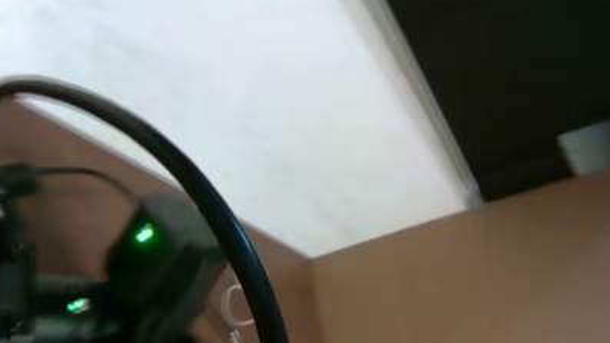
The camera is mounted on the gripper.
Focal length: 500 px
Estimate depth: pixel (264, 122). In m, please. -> Approx. 0.664m
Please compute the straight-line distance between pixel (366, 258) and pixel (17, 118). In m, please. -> Approx. 0.735m
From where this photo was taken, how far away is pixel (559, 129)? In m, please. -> Approx. 0.939m
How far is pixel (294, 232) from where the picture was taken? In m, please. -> Approx. 0.988m
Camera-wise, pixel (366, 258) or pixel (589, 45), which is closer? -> Pixel (589, 45)
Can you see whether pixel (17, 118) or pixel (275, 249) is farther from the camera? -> Pixel (275, 249)
